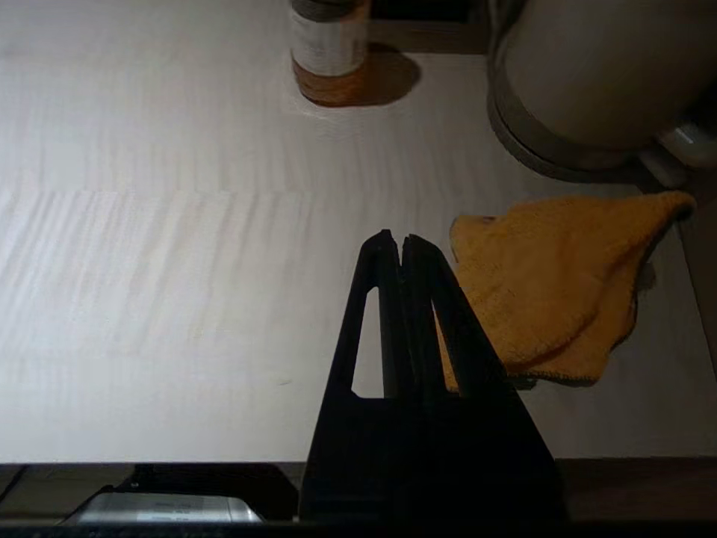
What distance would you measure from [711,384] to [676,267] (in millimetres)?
90

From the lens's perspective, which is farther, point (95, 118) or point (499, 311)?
point (95, 118)

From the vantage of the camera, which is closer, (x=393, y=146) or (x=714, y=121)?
(x=714, y=121)

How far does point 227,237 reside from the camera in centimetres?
37.5

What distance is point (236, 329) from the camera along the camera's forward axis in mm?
350

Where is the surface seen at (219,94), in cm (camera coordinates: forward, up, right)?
(42.2, 15.3, -12.1)

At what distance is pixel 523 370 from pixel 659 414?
0.103 m

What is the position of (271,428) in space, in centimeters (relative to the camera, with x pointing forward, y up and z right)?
(32.6, -10.8, -5.9)

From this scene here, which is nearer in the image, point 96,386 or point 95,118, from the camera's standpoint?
point 96,386

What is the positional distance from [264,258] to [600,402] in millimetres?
266

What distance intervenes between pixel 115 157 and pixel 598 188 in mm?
402

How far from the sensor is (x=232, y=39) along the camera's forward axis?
0.444m

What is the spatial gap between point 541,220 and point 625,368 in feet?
0.417

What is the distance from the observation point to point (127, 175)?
39.1 centimetres

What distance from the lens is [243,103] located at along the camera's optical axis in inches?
16.49

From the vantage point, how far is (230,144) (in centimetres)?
40.4

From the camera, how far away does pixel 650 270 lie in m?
0.367

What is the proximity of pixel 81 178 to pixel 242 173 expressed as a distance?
128mm

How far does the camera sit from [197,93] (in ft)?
1.382

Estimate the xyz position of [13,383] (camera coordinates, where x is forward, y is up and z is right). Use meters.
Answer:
(0.332, -0.079, -0.238)

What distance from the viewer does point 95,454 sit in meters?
0.317
